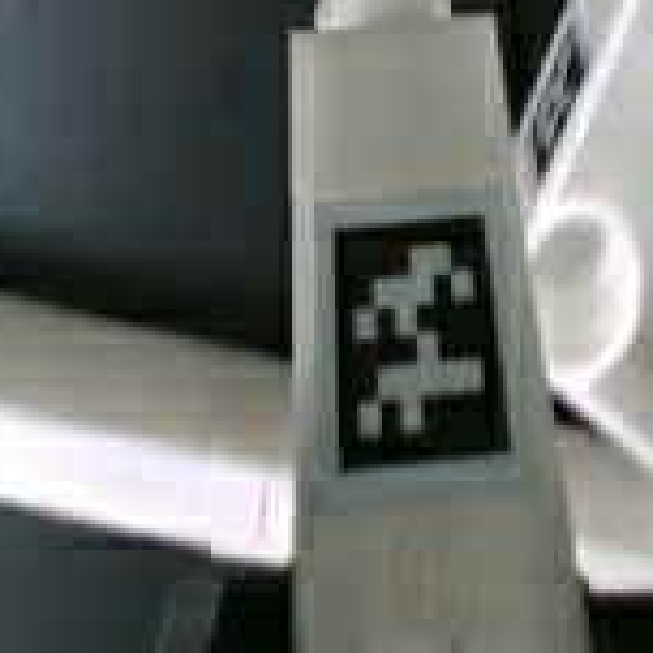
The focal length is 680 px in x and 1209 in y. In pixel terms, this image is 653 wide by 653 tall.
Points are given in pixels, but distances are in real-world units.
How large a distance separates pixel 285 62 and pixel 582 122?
81 mm

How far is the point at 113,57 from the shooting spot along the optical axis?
7.75 inches

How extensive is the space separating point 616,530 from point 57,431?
16.3 centimetres

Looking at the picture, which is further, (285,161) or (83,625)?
(83,625)

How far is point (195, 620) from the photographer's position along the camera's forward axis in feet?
0.263

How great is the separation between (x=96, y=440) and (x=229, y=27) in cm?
7.6

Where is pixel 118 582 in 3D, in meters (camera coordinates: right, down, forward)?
(-0.076, 0.052, 0.260)

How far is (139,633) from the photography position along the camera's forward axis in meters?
0.268

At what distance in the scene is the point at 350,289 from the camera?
79 mm

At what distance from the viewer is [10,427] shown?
0.676 ft

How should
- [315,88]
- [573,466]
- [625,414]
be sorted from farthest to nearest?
[573,466], [625,414], [315,88]

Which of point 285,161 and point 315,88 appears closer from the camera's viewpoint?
point 315,88

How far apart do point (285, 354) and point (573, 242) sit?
91 mm

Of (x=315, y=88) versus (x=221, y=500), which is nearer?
(x=315, y=88)

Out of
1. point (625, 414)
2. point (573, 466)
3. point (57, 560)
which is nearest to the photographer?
point (625, 414)

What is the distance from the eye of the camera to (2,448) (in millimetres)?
208

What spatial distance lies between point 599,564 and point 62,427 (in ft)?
0.512

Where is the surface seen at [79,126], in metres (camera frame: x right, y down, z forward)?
(-0.072, -0.033, 0.205)

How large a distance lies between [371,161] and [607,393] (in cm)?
12.3

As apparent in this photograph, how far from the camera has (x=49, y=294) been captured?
0.225 m

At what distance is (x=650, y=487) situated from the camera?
0.202m

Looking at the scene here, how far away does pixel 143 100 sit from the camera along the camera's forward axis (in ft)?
0.655

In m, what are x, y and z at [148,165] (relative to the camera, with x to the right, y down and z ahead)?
(-0.053, -0.027, 0.206)
